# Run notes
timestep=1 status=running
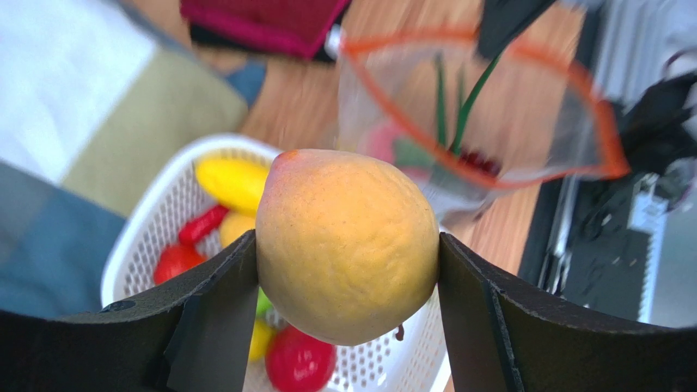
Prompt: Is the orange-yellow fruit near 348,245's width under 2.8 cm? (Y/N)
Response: N

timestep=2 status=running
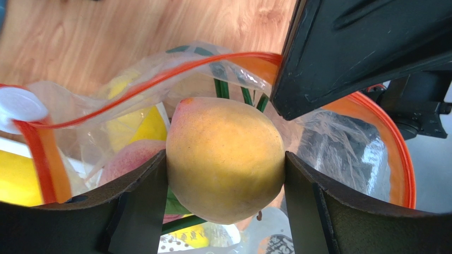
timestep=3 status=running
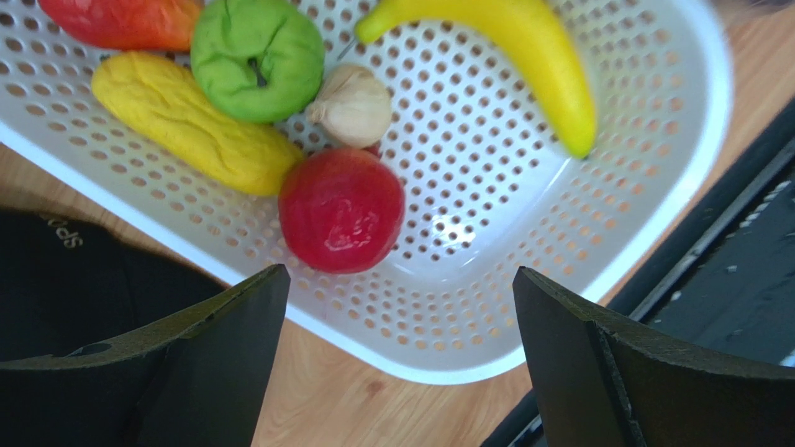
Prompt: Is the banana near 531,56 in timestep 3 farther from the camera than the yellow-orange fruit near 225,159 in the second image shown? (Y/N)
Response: Y

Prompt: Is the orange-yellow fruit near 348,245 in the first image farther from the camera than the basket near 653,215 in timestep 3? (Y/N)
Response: N

